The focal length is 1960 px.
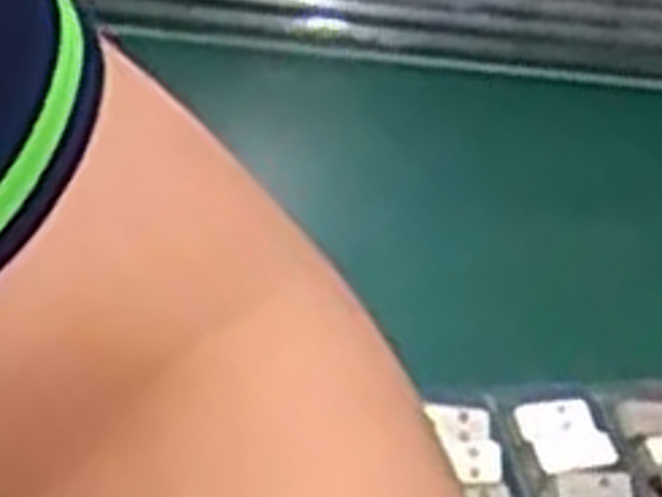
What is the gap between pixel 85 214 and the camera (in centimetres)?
27.4

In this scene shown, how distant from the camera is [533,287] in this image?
2.052 ft

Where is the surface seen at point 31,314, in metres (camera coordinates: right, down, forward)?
(-0.041, 0.009, 0.266)

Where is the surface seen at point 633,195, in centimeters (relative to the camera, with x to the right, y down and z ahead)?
(9.5, -1.7, 62.1)

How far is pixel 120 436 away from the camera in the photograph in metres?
0.26

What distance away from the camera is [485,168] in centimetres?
63.1

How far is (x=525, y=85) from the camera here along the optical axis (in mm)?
636

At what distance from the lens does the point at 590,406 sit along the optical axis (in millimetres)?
493

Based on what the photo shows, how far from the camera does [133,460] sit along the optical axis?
0.839ft

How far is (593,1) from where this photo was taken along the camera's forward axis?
0.64 meters

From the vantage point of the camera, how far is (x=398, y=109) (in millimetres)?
636
